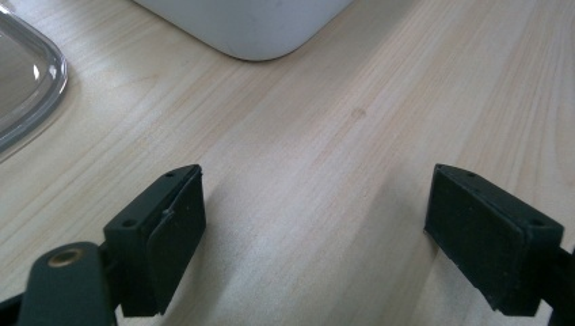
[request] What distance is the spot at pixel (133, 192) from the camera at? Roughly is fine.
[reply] About 4 in.
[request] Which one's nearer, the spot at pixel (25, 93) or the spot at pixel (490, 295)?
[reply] The spot at pixel (490, 295).
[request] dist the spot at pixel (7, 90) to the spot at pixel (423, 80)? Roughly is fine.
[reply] About 7 in.
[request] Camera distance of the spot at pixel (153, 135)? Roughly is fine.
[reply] About 5 in.
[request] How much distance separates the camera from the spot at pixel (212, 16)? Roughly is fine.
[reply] About 5 in.
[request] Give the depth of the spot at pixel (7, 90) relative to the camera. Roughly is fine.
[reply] About 5 in.
